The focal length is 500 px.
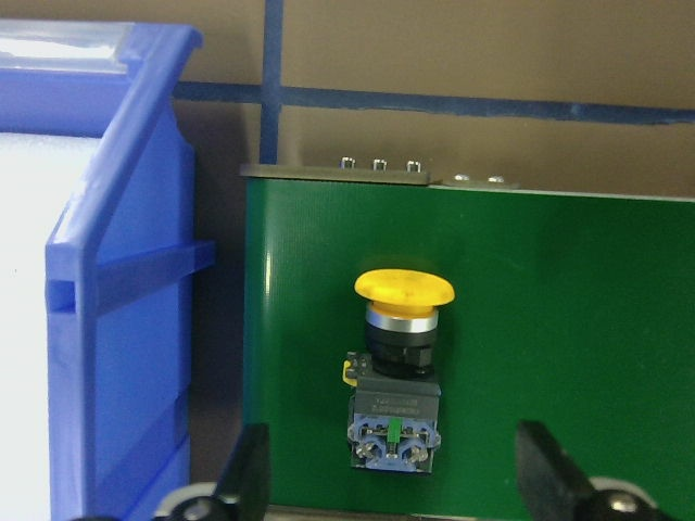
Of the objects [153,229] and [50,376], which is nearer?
[50,376]

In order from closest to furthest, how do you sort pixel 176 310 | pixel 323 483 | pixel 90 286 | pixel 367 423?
1. pixel 90 286
2. pixel 367 423
3. pixel 323 483
4. pixel 176 310

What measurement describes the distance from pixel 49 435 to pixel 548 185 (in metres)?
0.257

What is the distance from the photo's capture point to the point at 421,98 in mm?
275

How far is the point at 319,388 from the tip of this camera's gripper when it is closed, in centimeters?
6.9

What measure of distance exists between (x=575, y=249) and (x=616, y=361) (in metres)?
0.053

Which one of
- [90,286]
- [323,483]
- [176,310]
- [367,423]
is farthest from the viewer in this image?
[176,310]

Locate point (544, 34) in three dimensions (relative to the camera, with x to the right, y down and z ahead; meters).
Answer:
(0.104, -0.122, 0.268)

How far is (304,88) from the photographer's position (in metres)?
0.276

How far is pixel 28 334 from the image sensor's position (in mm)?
267

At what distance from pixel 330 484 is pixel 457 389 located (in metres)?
0.072

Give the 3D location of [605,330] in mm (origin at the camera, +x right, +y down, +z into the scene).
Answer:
(109, 29, 216)

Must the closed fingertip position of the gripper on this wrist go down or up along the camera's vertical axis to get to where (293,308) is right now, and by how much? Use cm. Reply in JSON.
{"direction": "up", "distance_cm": 3.7}

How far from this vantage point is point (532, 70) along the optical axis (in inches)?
10.67

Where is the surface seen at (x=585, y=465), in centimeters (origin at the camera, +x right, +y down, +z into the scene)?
(10.4, 9.0, 22.3)

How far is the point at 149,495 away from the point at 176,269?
0.354 ft

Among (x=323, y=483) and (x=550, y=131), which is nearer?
(x=323, y=483)

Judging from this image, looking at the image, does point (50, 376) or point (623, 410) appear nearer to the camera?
point (50, 376)

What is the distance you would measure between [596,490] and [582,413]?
0.121m

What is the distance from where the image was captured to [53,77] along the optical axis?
21.8 centimetres

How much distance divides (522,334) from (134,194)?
0.172m

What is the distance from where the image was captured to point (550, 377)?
219mm

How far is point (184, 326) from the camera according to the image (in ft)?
0.907

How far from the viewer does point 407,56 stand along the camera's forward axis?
27.2 centimetres

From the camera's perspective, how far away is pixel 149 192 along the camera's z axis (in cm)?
21.8

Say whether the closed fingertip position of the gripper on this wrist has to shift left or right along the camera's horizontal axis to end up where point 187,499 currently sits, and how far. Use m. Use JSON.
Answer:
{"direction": "left", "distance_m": 0.047}

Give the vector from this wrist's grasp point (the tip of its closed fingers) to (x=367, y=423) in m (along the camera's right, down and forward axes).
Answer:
(-0.005, 0.009, 0.047)
